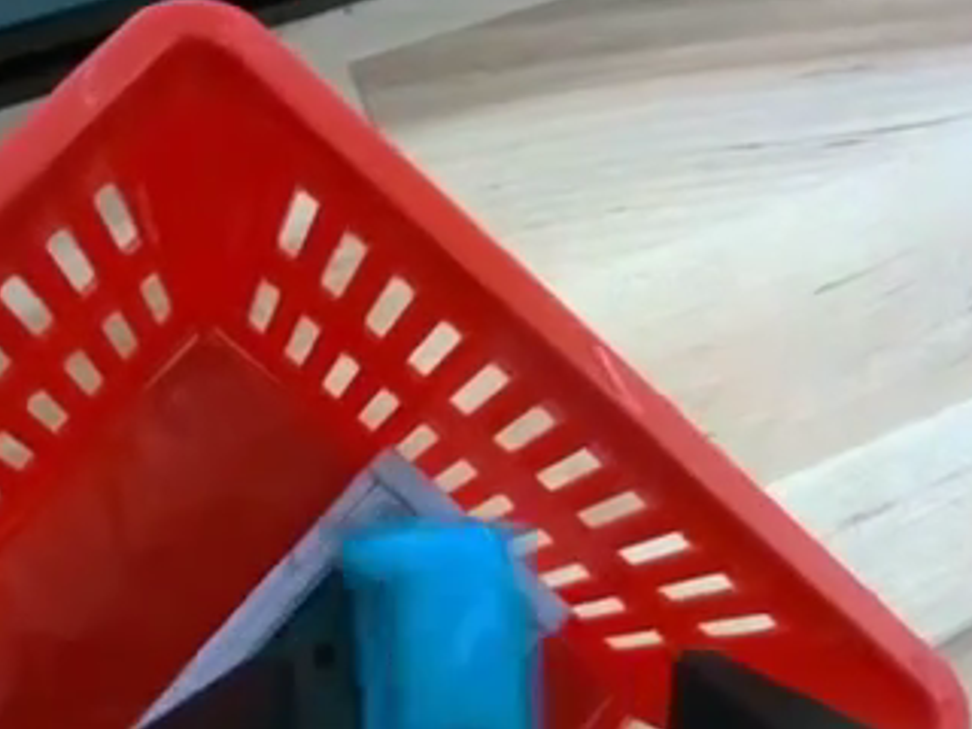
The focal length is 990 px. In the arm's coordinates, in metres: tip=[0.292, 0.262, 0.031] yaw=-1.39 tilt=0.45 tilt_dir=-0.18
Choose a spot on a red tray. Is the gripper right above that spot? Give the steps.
Red tray: pixel (1, 505)
Where the gripper would land: (491, 685)
Offset right in the image ≈ -0.060 m
Offset up in the image ≈ 0.022 m
Image right, in the arm's axes = (cos(yaw), sin(yaw)) = (cos(-1.39), sin(-1.39)) = (0.180, -0.984)
Image up, in the arm's axes = (-sin(yaw), cos(yaw)) = (0.984, 0.180)
Move = offset right * image right + offset up * image up = -0.060 * (0.180, -0.984) + 0.022 * (0.984, 0.180) = (0.011, 0.063) m
Target = tip + move = (0.292, 0.262) + (0.011, 0.063) = (0.303, 0.325) m
Length of the move = sqrt(0.011^2 + 0.063^2) = 0.064 m
Lined up (within 0.02 m)? 0.064 >= 0.02, so no
